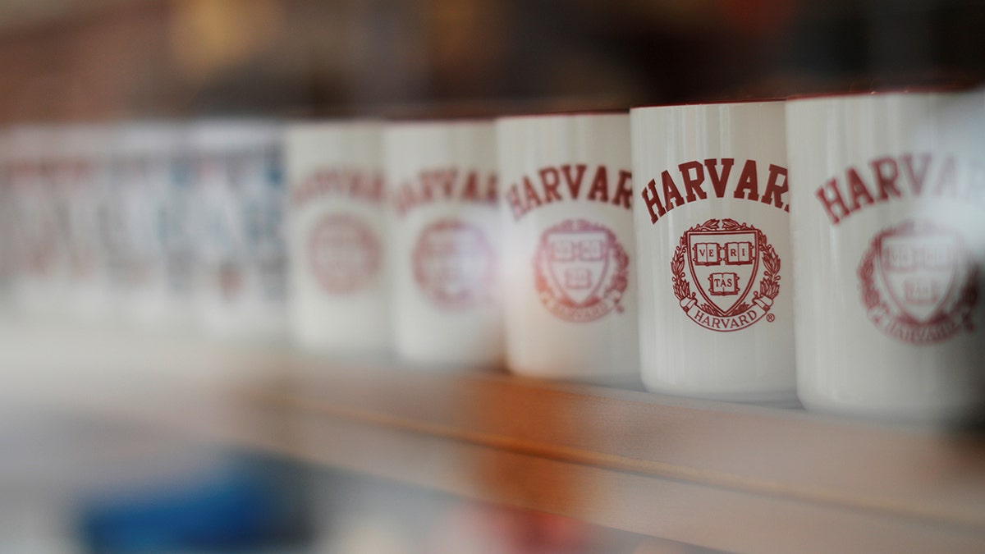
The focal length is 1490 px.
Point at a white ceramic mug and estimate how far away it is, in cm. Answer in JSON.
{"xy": [714, 249], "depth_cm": 56.7}
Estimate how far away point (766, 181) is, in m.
0.563
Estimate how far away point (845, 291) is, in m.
0.534
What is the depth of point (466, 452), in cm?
65.8
